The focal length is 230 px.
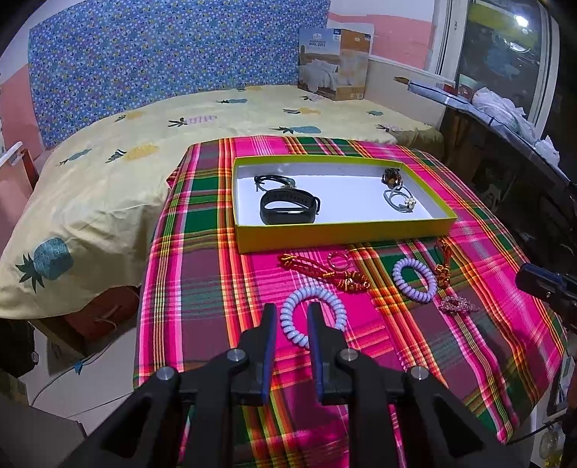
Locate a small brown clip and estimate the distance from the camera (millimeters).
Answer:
(392, 175), 339 millimeters

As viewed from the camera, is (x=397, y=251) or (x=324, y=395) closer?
(x=324, y=395)

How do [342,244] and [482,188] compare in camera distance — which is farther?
[482,188]

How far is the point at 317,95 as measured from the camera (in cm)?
135.4

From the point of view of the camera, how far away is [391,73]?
3.808ft

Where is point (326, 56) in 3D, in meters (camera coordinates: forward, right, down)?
(1.151, 0.235, -1.142)

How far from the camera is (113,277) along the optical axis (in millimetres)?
422

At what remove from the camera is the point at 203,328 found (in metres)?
0.161

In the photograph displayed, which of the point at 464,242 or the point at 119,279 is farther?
the point at 119,279

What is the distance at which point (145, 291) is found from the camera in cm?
17.8

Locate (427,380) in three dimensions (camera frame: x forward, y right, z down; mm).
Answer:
(56, 46, 48)

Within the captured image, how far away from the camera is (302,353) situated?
15.5 centimetres

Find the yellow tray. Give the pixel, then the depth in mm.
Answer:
(343, 236), 228 mm

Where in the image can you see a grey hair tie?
[398,198]

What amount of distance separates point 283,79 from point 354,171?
147.8 centimetres

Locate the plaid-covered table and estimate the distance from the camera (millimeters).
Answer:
(203, 292), 184 millimeters

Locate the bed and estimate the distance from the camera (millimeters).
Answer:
[105, 171], 468 millimeters

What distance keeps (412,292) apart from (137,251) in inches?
19.61

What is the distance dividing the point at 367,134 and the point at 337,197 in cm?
63.3

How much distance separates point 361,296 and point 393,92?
5.157ft

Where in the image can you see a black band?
(289, 209)

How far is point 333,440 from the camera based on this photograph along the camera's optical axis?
0.105m

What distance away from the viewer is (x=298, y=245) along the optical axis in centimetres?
22.6
